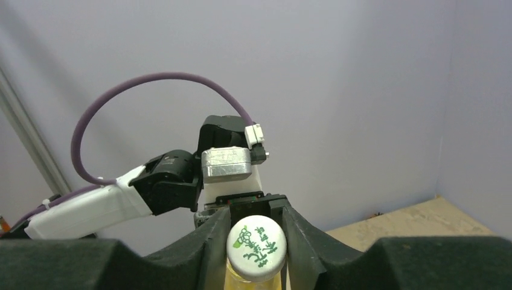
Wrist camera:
**How far back from the lens is the bottle seen at (256, 238)? Measure in inches. A rough figure will do.**
5 inches or so.

